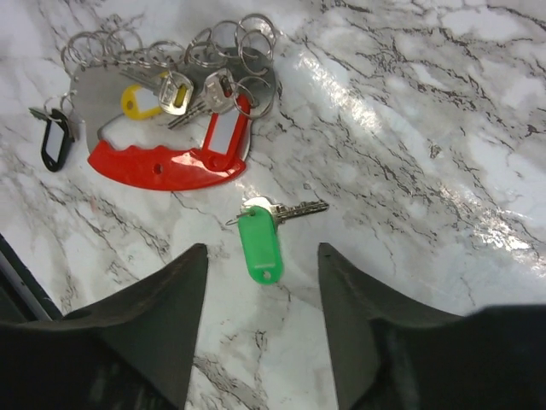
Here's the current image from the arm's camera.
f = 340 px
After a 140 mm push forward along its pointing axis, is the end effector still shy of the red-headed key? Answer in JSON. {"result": false}
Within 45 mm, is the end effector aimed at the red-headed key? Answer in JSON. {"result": true}
